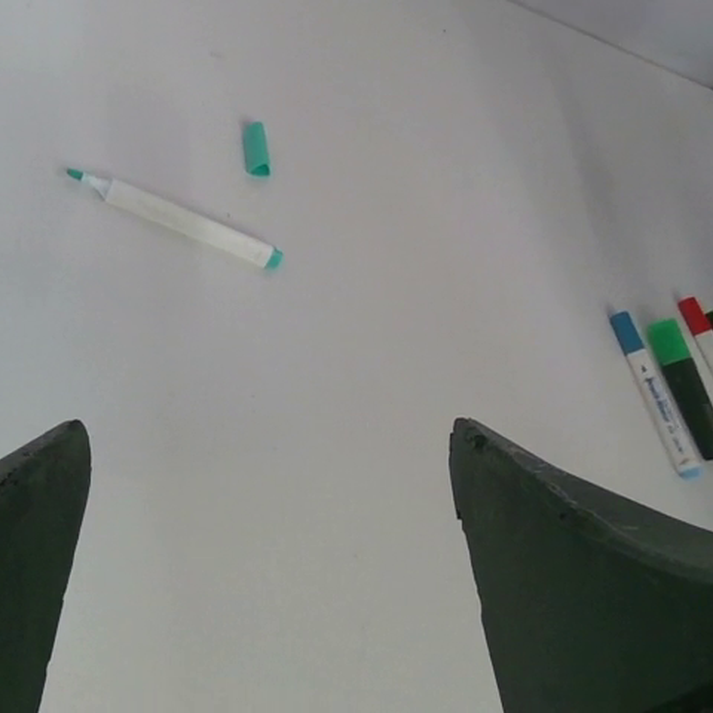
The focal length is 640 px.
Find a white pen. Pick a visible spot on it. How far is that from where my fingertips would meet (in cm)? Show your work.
Where the fingertips would meet: at (269, 434), depth ≈ 14.9 cm
White pen: at (131, 199), depth ≈ 30.7 cm
Ahead = object depth − fingertip depth = 30.7 − 14.9 = 15.8 cm
Right of the fingertips ≈ -6.8 cm
Down from the fingertips ≈ -9.4 cm
Straight-line distance = √(ahead² + right² + down²) = √(15.8² + (-6.8)² + (-9.4)²) = 19.6 cm
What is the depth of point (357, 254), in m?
0.37
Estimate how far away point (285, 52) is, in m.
0.41
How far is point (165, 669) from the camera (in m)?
0.24
